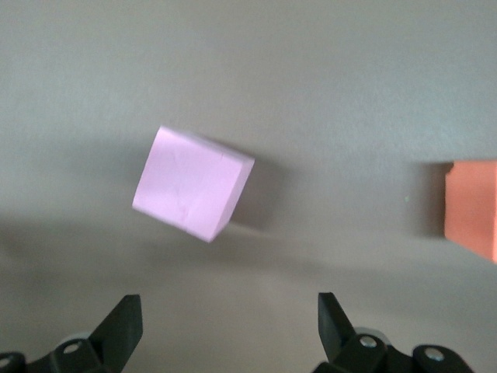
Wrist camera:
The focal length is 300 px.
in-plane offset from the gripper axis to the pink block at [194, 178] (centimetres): left by 3, then up by 6
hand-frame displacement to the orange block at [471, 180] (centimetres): right by 17, then up by 6, then forward by 5
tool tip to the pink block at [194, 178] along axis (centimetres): 5
